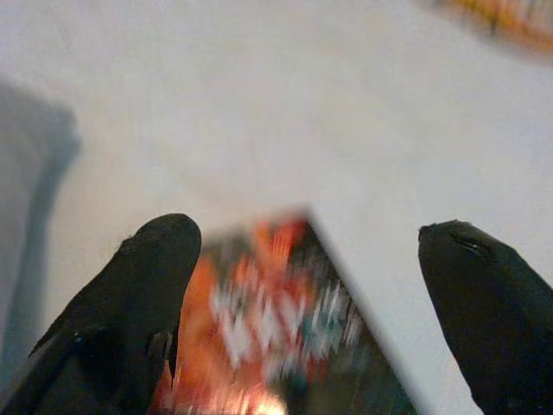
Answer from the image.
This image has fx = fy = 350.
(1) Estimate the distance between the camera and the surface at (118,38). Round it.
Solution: Approximately 36 centimetres.
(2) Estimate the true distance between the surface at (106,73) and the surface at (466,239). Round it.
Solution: Approximately 34 centimetres.
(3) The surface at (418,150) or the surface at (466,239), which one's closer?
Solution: The surface at (466,239).
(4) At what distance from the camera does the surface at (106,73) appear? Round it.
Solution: Approximately 32 centimetres.
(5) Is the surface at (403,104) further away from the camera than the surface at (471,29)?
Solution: No.
